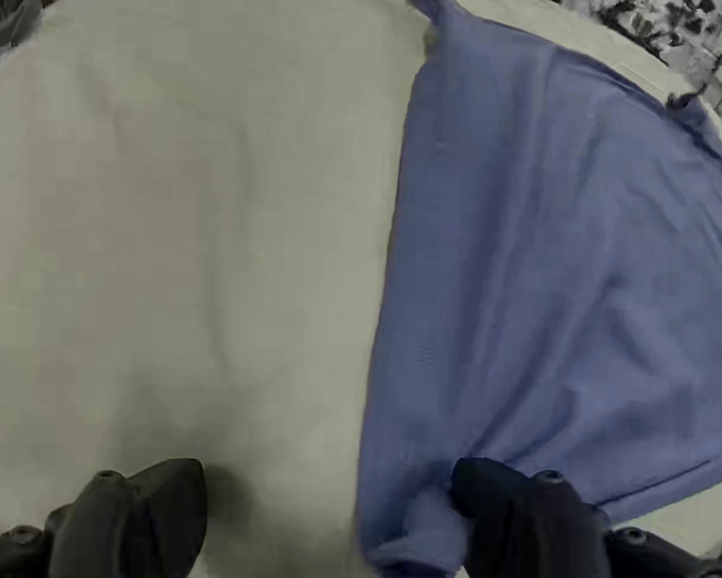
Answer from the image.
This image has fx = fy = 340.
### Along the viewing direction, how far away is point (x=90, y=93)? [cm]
From where the picture was taken, point (x=90, y=93) is about 15.4 centimetres away.

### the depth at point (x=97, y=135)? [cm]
The estimated depth of point (x=97, y=135) from the camera is 14.6 centimetres.

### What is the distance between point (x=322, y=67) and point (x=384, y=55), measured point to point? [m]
The real-world distance between point (x=322, y=67) and point (x=384, y=55) is approximately 0.049 metres.

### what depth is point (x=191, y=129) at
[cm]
The range from the camera to point (x=191, y=129) is 15.8 centimetres.

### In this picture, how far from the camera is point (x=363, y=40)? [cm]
The depth of point (x=363, y=40) is 20.7 centimetres.

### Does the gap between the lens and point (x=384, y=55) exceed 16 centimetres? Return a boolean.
True

